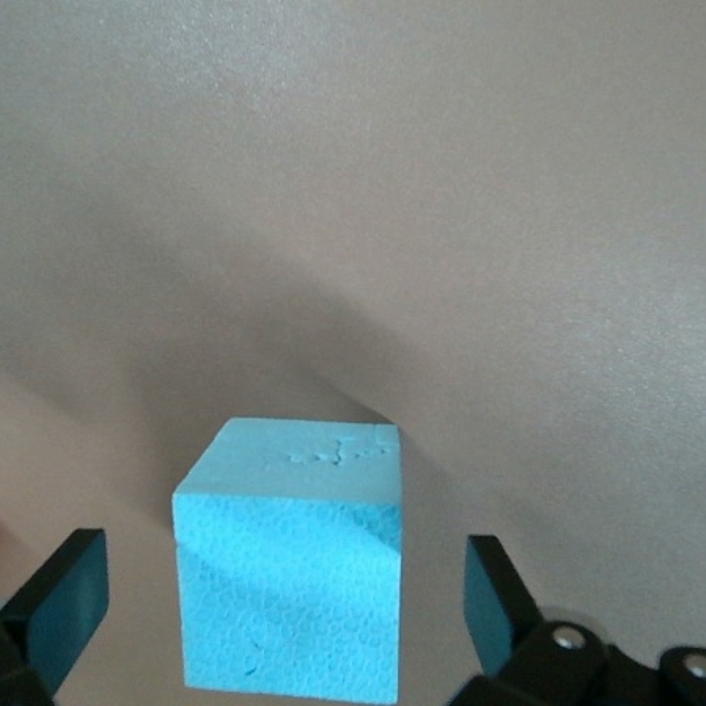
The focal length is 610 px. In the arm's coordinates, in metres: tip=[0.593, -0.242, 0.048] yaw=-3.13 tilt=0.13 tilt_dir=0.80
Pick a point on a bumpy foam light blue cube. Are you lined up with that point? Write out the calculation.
Bumpy foam light blue cube: at (286, 510)
Going straight down, the gripper lands at: (287, 565)
Gap right in the image ~ 0.002 m
Gap up in the image ~ 0.021 m
Image right, in the arm's axes = (cos(yaw), sin(yaw)) = (cos(-3.13), sin(-3.13)) = (-1.000, -0.012)
Image up, in the arm's axes = (-sin(yaw), cos(yaw)) = (0.012, -1.000)
Move = gap right * image right + gap up * image up = 0.002 * (-1.000, -0.012) + 0.021 * (0.012, -1.000) = (-0.002, -0.021) m
Target = tip + move = (0.593, -0.242) + (-0.002, -0.021) = (0.591, -0.263) m
Distance to move = sqrt((-0.002)**2 + (-0.021)**2) = 0.021 m
Lined up (within 0.02 m)? 0.021 >= 0.02, so no
